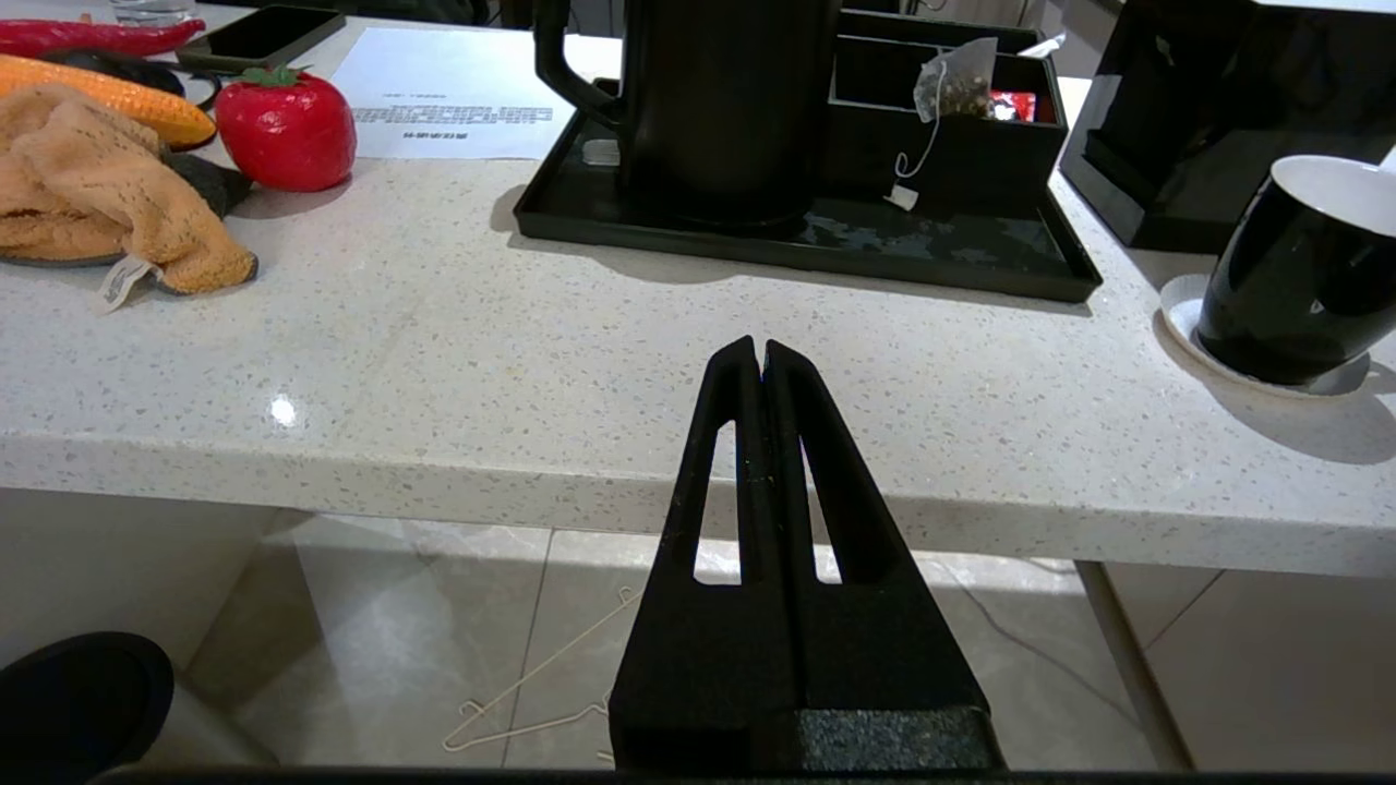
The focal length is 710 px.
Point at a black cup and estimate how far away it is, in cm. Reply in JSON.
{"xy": [1301, 290], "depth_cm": 34.5}
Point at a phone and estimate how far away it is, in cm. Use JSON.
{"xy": [278, 31], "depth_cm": 64.6}
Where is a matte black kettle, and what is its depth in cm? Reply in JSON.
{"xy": [714, 116], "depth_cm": 41.2}
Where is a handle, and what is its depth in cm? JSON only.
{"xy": [554, 72], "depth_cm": 42.0}
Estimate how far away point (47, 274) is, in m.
0.367
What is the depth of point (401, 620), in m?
1.123
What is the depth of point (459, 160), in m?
0.496
